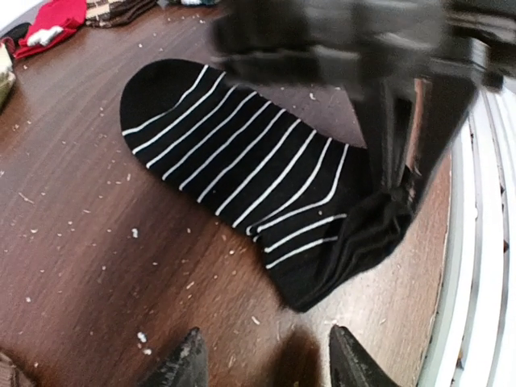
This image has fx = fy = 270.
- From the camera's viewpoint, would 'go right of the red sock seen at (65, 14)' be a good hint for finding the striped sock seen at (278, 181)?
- Yes
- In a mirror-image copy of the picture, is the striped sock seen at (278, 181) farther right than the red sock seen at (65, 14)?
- No
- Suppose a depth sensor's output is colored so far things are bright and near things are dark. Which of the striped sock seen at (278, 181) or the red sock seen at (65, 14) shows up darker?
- The striped sock
